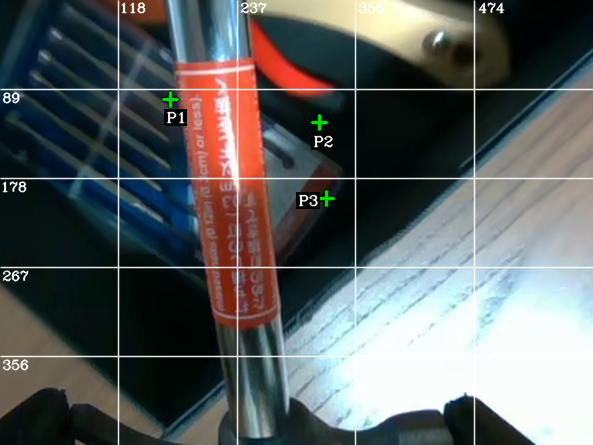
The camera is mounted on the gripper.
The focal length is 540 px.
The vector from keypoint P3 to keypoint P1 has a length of 6.8 cm.
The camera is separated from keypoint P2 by 21.2 cm.
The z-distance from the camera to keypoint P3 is 20.2 cm.
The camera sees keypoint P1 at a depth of 19.4 cm.
